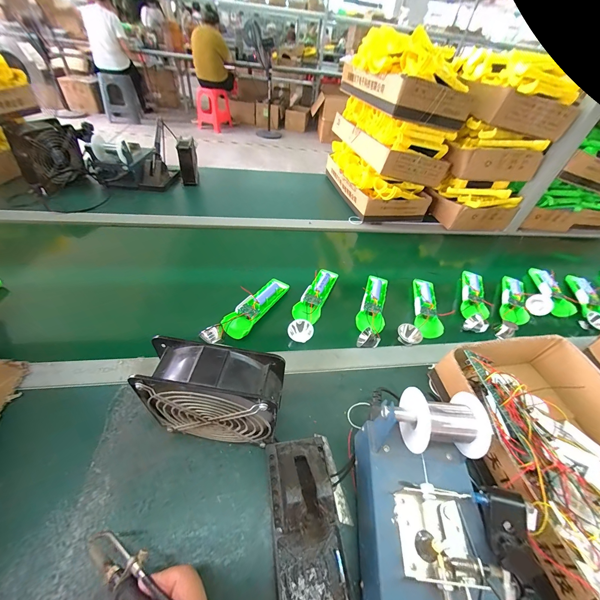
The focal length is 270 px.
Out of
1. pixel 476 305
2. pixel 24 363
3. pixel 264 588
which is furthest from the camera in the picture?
pixel 476 305

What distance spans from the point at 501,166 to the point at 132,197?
1049 mm

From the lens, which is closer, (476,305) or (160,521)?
(160,521)

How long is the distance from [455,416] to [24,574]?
1.505 feet

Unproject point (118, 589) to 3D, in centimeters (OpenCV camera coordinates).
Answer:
(-14.5, 23.1, 21.5)

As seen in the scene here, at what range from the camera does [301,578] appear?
276 millimetres

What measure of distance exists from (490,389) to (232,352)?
1.146 feet

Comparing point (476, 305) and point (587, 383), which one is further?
point (476, 305)

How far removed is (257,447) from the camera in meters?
0.357

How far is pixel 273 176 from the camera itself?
1.080 meters

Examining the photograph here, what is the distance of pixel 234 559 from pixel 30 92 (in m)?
1.374

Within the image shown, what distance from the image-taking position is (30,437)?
1.131 ft

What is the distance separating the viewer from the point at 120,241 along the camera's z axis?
2.890 feet

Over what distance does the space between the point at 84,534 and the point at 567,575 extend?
484 millimetres

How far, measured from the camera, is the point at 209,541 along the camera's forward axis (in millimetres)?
292

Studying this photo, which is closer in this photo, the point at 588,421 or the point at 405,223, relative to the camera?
the point at 588,421

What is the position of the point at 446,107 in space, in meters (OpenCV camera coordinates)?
(0.352, -0.464, 0.649)

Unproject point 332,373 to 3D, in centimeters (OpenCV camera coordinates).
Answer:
(5.3, 12.1, 44.7)

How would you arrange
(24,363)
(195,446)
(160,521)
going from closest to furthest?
1. (160,521)
2. (195,446)
3. (24,363)

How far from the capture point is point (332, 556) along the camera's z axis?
289 mm

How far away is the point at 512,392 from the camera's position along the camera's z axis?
36.5 centimetres

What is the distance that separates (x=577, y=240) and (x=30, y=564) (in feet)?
4.991

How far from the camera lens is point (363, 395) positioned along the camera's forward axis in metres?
0.422
